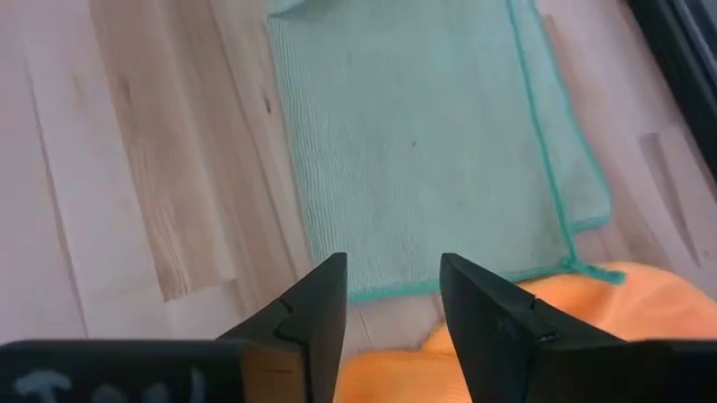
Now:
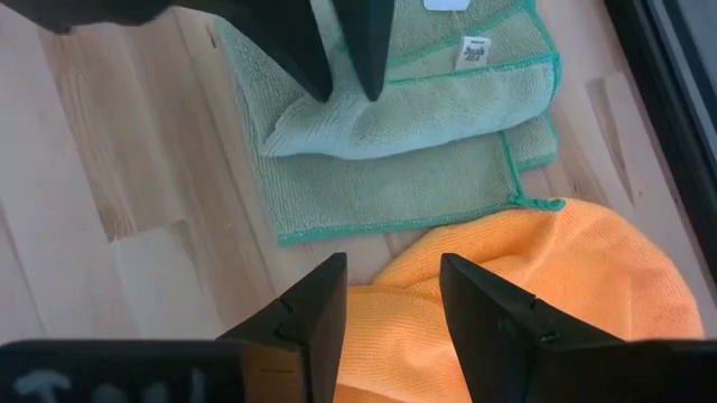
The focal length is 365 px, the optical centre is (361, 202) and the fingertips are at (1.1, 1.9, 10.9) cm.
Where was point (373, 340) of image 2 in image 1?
out of view
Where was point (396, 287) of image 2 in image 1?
[444, 353]
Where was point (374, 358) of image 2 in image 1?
out of view
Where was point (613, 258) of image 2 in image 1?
[680, 327]
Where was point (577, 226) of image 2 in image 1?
[638, 293]
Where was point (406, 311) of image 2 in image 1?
[451, 379]
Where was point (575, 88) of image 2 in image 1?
[626, 145]
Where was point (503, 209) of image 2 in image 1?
[556, 273]
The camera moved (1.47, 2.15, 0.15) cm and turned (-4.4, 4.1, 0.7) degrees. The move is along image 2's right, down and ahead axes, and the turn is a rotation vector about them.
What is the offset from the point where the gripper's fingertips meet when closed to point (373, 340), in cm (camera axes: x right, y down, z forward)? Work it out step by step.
In image 1: out of view, so can't triangulate
Estimated depth ≈ 20.3 cm
Right of the camera = (x - centre x) * depth / focal length = (373 - 361) * 20.3 / 365 = 0.7 cm
Down from the camera = (y - centre y) * depth / focal length = (340 - 202) * 20.3 / 365 = 7.7 cm
Offset = (right, down, depth) - fingertips = (0.7, 7.7, 20.3) - (1.1, 1.9, 10.9) = (-0.4, 5.8, 9.4) cm
Between the fingers? no
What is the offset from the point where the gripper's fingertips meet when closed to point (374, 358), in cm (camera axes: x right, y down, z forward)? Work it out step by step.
In image 1: out of view, so can't triangulate
Estimated depth ≈ 20.1 cm
Right of the camera = (x - centre x) * depth / focal length = (374 - 361) * 20.1 / 365 = 0.7 cm
Down from the camera = (y - centre y) * depth / focal length = (358 - 202) * 20.1 / 365 = 8.6 cm
Offset = (right, down, depth) - fingertips = (0.7, 8.6, 20.1) - (1.1, 1.9, 10.9) = (-0.4, 6.7, 9.2) cm
Between the fingers? no
